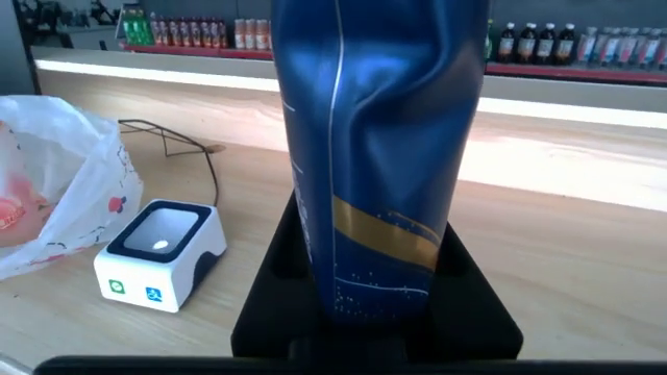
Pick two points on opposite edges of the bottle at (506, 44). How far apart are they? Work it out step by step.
True size ≈ 19.8 cm
Endpoints: (504, 63), (509, 21)
Apparent size = √((509 - 504)² + (63 - 21)²) = 42 px
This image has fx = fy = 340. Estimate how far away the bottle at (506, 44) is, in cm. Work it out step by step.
Depth = focal length · true size / apparent size = 340 · 19.8 / 42 = 160.3 cm
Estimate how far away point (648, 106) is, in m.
0.376
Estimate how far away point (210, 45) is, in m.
1.871
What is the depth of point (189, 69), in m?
0.607
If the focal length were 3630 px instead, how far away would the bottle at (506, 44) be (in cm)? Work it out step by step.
Depth = focal length · true size / apparent size = 3630 · 19.8 / 42 = 1711.3 cm
